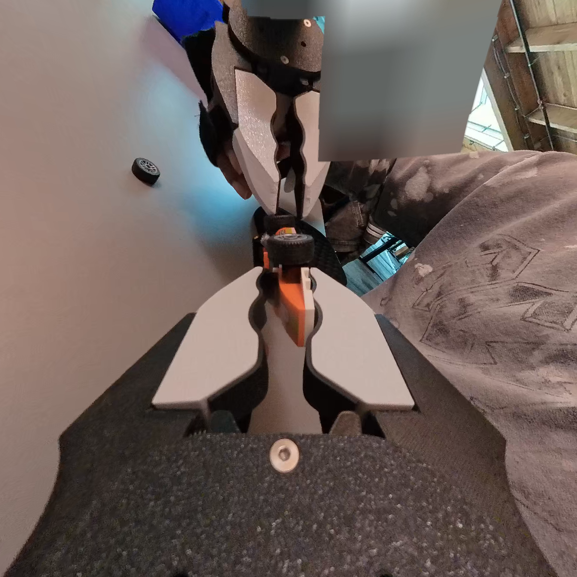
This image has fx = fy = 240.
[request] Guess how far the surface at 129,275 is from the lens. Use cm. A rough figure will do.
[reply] ~16cm
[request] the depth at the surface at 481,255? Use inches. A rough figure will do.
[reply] ~10in
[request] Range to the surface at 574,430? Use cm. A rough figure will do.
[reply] ~15cm
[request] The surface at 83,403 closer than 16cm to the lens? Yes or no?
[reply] yes
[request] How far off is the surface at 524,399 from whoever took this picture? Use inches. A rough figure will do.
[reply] ~7in
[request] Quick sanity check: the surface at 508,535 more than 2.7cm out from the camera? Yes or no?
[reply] yes
